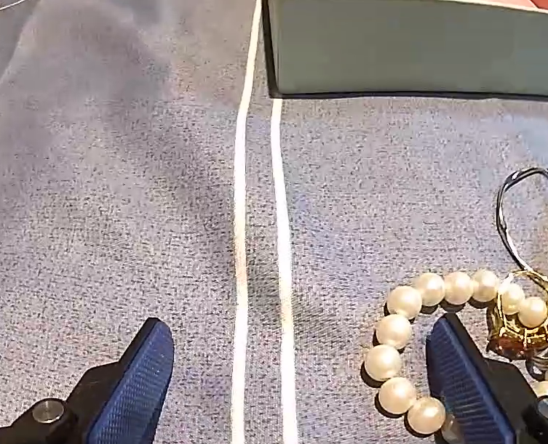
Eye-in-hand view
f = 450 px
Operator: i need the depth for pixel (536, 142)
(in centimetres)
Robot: Pixel (536, 142) sits about 16.7 centimetres away.
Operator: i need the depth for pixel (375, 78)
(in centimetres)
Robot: Pixel (375, 78) sits about 18.2 centimetres away.
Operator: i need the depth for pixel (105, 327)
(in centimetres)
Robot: Pixel (105, 327) sits about 12.1 centimetres away.
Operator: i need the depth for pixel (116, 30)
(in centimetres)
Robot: Pixel (116, 30) sits about 20.9 centimetres away.
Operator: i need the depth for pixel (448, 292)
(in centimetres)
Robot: Pixel (448, 292) sits about 12.2 centimetres away.
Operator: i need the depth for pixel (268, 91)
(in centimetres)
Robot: Pixel (268, 91) sits about 18.6 centimetres away.
